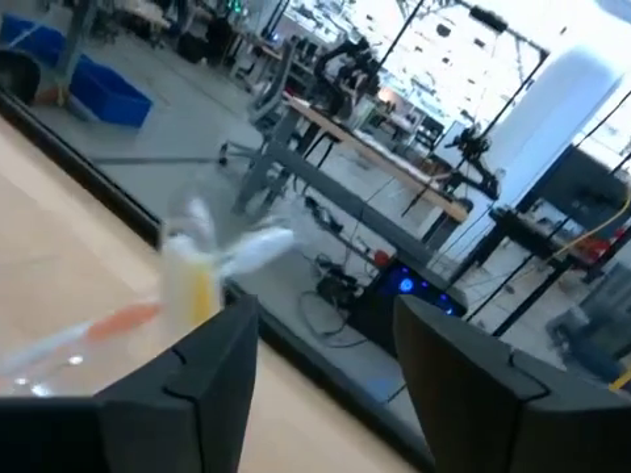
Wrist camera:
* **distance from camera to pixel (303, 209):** 2.96 meters.
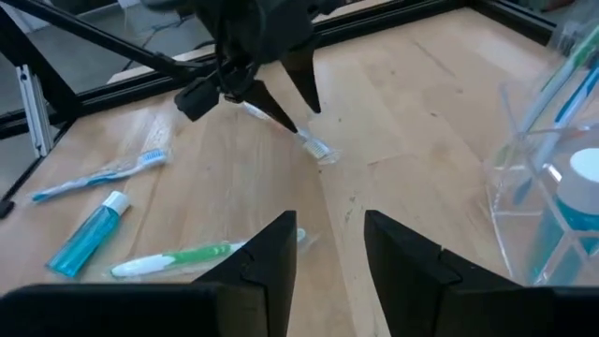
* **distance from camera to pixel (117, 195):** 0.33 meters.
